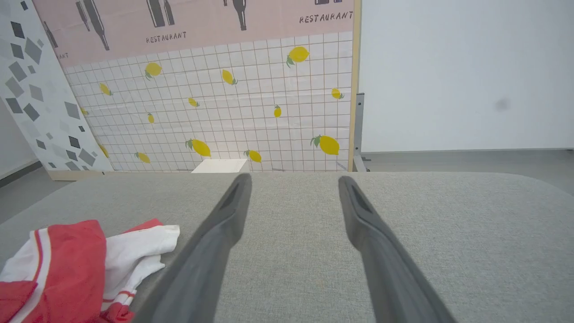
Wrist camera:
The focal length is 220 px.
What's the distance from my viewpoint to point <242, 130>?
roughly 95.7 centimeters

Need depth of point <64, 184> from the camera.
roughly 128.6 centimeters

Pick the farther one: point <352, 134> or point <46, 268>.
point <352, 134>

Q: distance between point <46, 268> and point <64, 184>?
roughly 156.4 centimeters

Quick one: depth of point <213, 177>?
roughly 46.9 centimeters

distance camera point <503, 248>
roughly 25.1 centimeters

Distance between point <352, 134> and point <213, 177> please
roughly 61.2 centimeters

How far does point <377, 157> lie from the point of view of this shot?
roughly 111.8 centimeters

